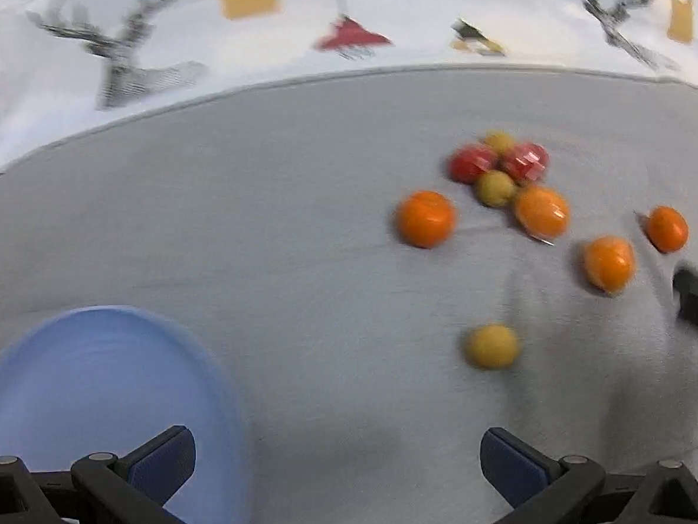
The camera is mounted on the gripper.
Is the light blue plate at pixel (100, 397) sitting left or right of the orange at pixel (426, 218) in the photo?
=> Left.
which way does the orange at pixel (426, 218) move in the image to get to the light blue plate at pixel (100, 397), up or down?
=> Down.
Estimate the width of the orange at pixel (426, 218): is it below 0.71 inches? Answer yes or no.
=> No.
